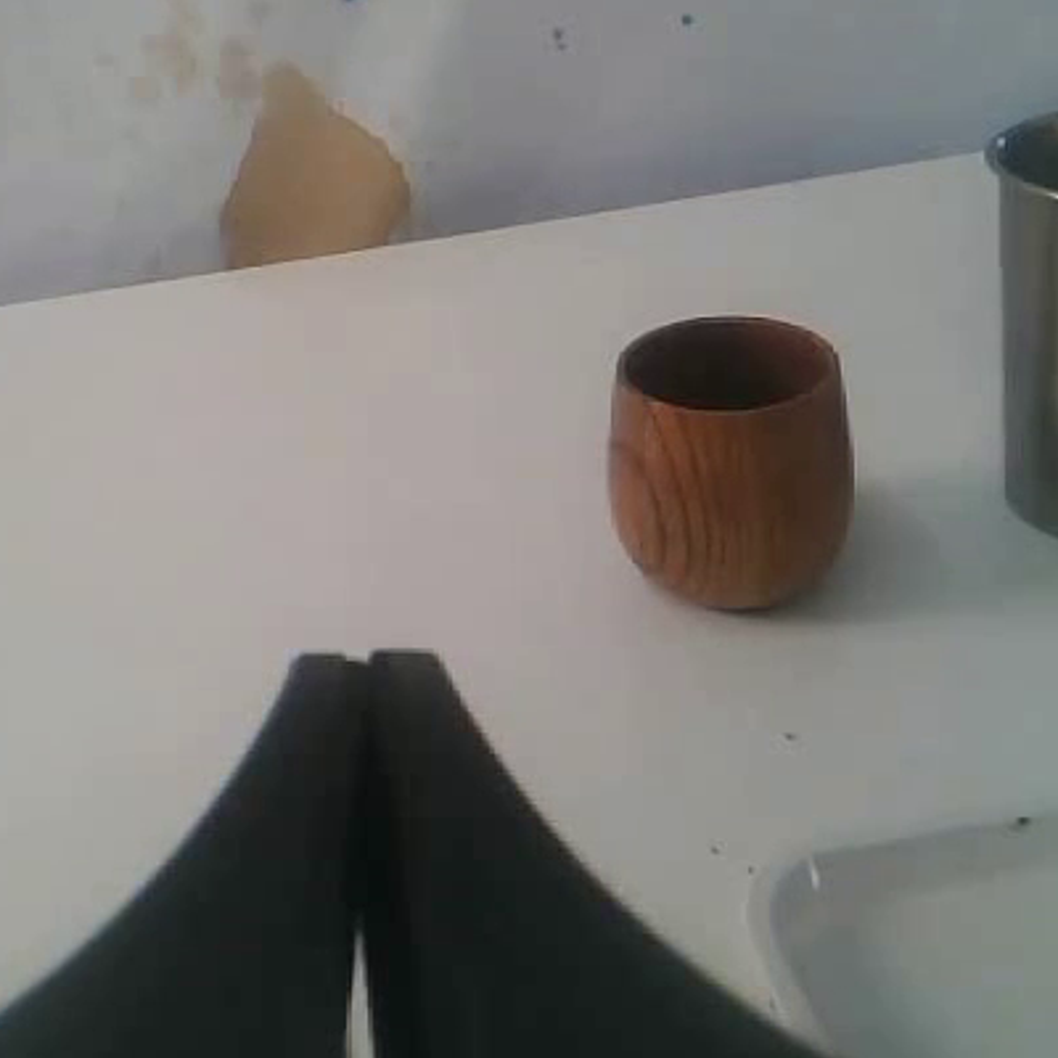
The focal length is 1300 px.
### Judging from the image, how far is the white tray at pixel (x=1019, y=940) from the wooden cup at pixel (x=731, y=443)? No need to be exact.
14 centimetres

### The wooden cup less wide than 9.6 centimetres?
Yes

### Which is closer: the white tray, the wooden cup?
The white tray

